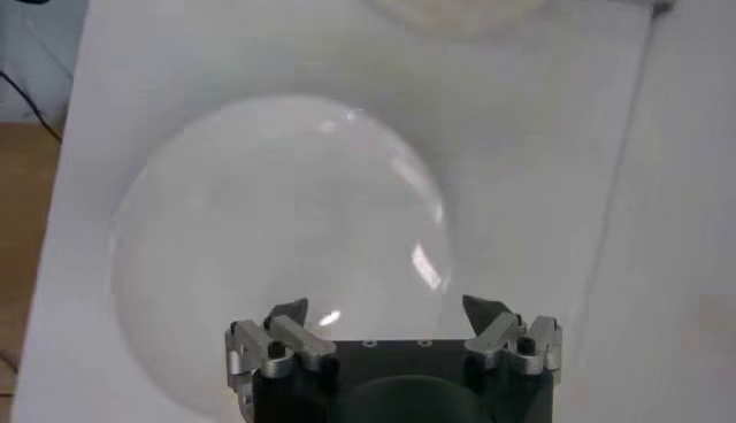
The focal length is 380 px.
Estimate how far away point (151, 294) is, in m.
0.329
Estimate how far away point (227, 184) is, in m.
0.340
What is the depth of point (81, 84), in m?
0.309
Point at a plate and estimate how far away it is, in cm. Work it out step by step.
Pixel: (265, 231)
Endpoints: (114, 292), (435, 186)
Size in pixels = √((435 − 114)² + (292 − 186)²) = 338 px
Real size ≈ 30.3 cm
Distance from the camera = focal length × real size ÷ size in pixels = 380 × 30.3 ÷ 338 = 34.1 cm
